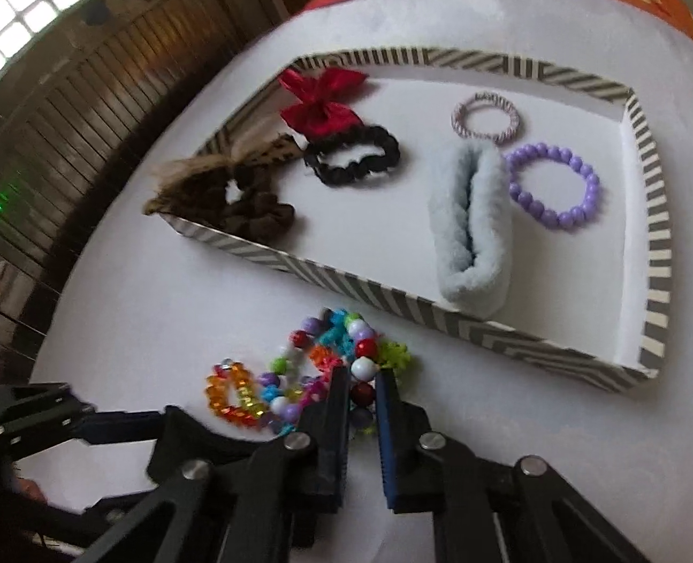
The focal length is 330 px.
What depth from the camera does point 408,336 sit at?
0.506ft

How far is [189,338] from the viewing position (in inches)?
7.84

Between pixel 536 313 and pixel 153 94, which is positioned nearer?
pixel 536 313

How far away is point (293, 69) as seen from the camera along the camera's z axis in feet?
0.976

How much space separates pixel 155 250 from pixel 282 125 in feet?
0.537

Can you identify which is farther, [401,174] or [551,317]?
[401,174]

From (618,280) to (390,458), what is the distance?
0.151 metres

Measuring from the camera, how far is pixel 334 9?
0.329m

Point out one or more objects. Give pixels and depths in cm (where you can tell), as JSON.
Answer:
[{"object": "pale blue fluffy band", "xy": [471, 225]}, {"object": "black scrunchie", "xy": [350, 156]}, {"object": "purple bead bracelet", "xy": [554, 189]}, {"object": "red bow", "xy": [319, 104], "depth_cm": 24.7}, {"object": "pink hair tie", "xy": [483, 116]}, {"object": "striped tray", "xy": [372, 284], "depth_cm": 13.4}]

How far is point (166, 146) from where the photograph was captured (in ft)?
1.209

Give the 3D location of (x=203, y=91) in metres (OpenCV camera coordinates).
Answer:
(-0.229, -0.303, 0.424)

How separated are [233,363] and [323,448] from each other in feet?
0.350

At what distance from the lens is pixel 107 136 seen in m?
0.392

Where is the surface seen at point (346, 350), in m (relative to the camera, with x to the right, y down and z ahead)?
(0.000, 0.033, 0.154)

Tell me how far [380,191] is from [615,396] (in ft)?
0.589

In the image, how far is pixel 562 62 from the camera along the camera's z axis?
205 mm

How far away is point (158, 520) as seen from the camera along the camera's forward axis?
0.050 m

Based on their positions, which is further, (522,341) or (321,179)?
(321,179)
